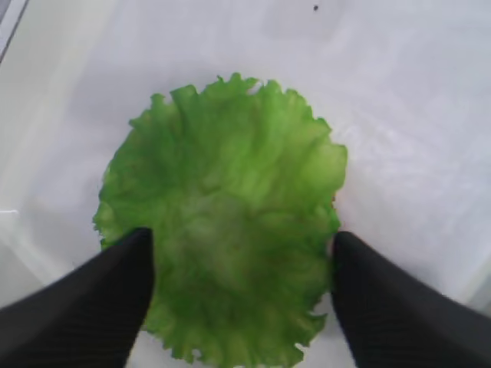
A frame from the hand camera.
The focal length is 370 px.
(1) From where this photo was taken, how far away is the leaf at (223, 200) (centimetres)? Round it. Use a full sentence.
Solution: The distance between the camera and the leaf at (223, 200) comes out to 15 cm.
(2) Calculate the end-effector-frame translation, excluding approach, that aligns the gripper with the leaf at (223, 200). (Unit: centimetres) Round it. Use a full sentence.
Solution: Getting the TCP in line with the leaf at (223, 200) takes 1 cm to the left and 0 cm up.
